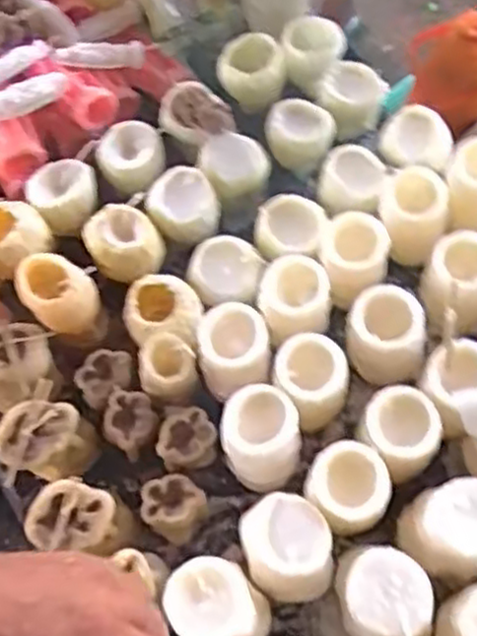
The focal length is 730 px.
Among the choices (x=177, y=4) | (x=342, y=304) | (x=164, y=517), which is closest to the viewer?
(x=164, y=517)

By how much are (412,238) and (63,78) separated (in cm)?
41.2

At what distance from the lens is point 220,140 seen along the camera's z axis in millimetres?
744

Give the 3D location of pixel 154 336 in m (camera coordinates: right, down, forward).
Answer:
(-0.075, 0.016, 0.655)

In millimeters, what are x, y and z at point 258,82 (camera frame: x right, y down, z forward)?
(23, -268, 806)

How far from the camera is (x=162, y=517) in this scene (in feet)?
2.054

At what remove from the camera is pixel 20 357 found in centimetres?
67.0

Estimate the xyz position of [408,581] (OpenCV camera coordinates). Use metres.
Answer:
(0.127, 0.196, 0.552)

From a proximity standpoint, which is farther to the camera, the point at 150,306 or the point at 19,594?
the point at 150,306

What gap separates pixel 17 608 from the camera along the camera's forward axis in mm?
402

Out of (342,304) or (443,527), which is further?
(342,304)

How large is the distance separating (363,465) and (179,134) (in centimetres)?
40.5

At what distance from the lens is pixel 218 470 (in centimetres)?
71.4

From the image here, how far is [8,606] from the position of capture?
1.319 ft

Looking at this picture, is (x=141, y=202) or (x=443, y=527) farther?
(x=141, y=202)

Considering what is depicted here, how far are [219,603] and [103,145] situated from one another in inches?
18.23

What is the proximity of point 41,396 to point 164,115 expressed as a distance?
1.074ft

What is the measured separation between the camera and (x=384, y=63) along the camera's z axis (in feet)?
5.821

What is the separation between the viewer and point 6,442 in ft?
2.099

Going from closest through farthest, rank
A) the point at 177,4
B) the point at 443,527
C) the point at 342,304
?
the point at 443,527 < the point at 342,304 < the point at 177,4

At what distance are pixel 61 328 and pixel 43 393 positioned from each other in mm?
67

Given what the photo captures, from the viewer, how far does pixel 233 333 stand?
63.8cm

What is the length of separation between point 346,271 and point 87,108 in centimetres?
35.6
